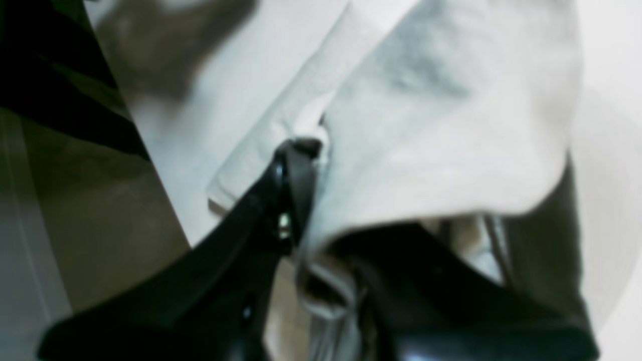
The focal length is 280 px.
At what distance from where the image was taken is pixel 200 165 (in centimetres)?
20.4

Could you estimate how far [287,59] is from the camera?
19.6 cm

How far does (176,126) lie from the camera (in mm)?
209

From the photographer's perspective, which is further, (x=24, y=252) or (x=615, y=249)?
(x=24, y=252)

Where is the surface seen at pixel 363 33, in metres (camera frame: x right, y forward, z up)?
(0.027, 0.182, 0.097)

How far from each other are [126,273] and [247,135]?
1221 millimetres

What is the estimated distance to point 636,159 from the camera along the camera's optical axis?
149 mm

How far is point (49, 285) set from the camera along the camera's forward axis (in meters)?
1.160

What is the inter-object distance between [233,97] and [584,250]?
0.775ft

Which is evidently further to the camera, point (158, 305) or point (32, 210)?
point (32, 210)

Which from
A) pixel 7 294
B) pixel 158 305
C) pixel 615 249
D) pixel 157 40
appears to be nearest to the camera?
pixel 158 305

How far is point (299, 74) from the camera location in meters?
0.189

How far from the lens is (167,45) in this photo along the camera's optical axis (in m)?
0.216

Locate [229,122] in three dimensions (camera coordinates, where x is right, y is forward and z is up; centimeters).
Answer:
(-6.7, 20.1, 4.3)

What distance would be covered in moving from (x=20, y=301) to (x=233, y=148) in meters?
1.508

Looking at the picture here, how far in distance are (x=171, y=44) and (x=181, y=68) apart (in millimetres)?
23

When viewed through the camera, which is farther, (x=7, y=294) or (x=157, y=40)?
(x=7, y=294)

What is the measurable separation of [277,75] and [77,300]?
1484 millimetres

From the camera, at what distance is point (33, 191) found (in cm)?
125.2

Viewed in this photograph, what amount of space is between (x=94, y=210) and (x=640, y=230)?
152.0 cm

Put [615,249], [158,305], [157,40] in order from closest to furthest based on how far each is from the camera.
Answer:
[158,305]
[615,249]
[157,40]

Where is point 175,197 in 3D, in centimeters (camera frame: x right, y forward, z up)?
(-11.0, 20.6, -1.3)

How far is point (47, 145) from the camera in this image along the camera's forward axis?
123.9 centimetres
